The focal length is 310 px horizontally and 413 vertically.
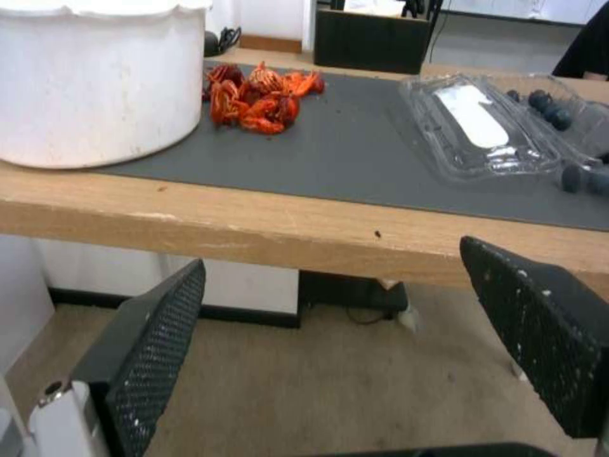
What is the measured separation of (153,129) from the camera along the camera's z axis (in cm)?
26.5

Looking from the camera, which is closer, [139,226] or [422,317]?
[139,226]

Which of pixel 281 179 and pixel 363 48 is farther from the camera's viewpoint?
pixel 363 48

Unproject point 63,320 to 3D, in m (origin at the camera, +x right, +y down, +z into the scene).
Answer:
(-0.906, 0.252, 1.146)

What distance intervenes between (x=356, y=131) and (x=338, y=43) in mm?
322

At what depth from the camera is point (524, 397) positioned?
3.440ft

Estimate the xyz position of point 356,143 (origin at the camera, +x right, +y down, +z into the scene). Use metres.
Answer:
(0.056, -0.071, 0.333)

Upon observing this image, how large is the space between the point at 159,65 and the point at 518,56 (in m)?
3.279

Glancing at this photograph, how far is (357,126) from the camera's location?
37.4 cm

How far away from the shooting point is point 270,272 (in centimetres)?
109.5

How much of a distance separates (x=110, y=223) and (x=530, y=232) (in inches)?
12.16

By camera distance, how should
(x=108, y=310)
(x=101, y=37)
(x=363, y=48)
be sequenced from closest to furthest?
(x=101, y=37), (x=363, y=48), (x=108, y=310)

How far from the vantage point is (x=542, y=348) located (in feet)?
0.259

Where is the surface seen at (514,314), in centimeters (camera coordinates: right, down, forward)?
(6.1, 1.8, 8.9)

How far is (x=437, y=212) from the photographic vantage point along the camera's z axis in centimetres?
24.4

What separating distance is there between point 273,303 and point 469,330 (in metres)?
0.789

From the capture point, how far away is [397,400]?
39.47 inches

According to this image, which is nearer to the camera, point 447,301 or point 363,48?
point 363,48

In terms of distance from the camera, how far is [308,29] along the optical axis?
2.383 feet

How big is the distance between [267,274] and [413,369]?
1.887 feet

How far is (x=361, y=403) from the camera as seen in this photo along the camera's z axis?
990 mm

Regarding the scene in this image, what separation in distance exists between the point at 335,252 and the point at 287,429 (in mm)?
831

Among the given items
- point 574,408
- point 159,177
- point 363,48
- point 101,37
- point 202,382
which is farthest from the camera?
point 202,382
